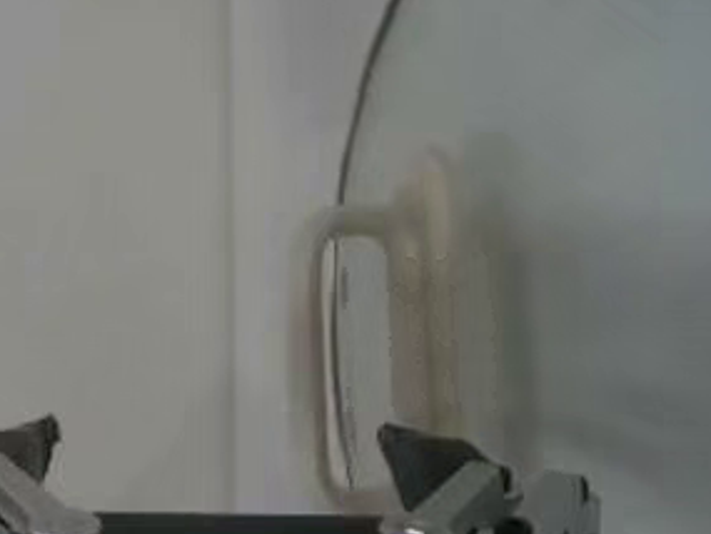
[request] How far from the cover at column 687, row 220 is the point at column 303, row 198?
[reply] 263mm
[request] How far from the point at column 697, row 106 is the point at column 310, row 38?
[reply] 255mm
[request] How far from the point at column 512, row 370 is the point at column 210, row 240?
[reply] 358mm
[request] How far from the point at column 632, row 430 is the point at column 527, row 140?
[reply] 87mm
